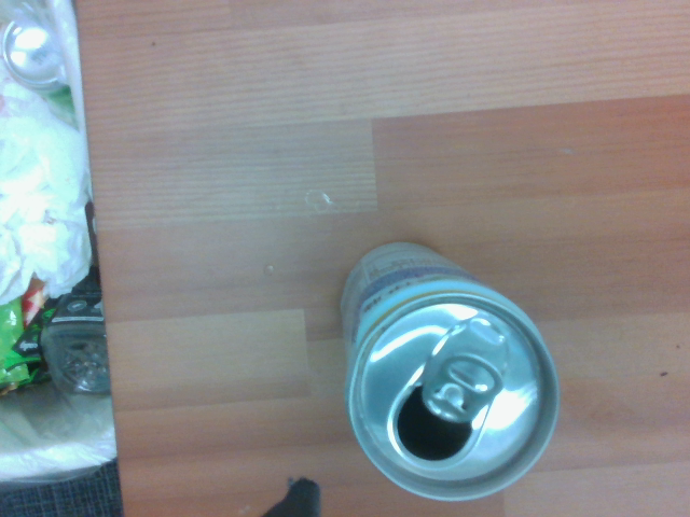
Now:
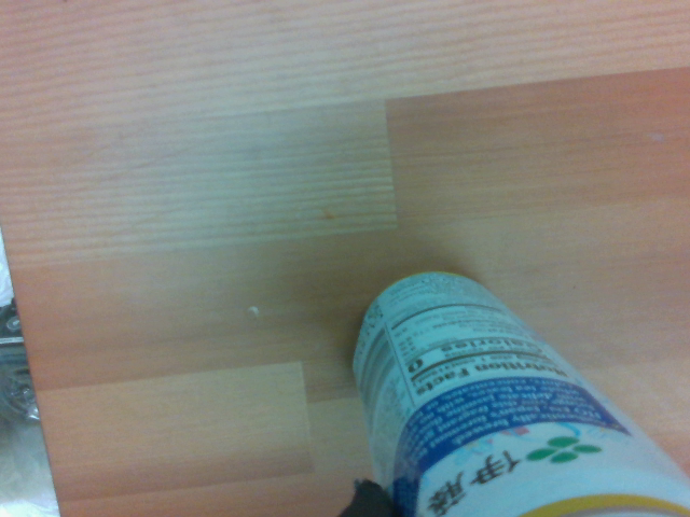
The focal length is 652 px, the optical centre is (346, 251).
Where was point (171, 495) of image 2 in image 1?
[202, 409]
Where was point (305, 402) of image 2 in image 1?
[305, 340]
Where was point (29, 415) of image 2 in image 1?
[78, 386]
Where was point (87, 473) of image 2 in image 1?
[140, 388]
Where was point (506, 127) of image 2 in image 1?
[457, 141]
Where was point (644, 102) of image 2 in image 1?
[557, 127]
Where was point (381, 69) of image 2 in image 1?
[368, 97]
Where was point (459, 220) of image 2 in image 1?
[423, 207]
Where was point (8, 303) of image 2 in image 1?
[68, 294]
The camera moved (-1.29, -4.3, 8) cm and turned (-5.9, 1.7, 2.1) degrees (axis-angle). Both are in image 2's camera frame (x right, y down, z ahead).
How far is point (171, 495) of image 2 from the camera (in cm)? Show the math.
In image 1: (202, 409)
Lens distortion: small
Corrected for the turn = (202, 409) rotated by (5.9, -1.7, -2.1) degrees = (189, 346)
Disparity in y = 346 − 495 = -149 px
Pixels from centre = 346 − 251 = 95 px
Depth = (focal length × move down − pixels from centre × move ahead) / disparity = (652 × (-4.3) − 95 × 8) / (-149) = (-2803.6 − 760) / (-149) = -3563.6 / (-149) = 23.9 cm
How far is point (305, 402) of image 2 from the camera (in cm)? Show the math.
In image 1: (305, 340)
Lens distortion: small
Corrected for the turn = (305, 340) rotated by (5.9, -1.7, -2.1) degrees = (288, 274)
Disparity in y = 274 − 402 = -128 px
Pixels from centre = 274 − 251 = 23 px
Depth = (focal length × move down − pixels from centre × move ahead) / disparity = (652 × (-4.3) − 23 × 8) / (-128) = (-2803.6 − 184) / (-128) = -2987.6 / (-128) = 23.3 cm
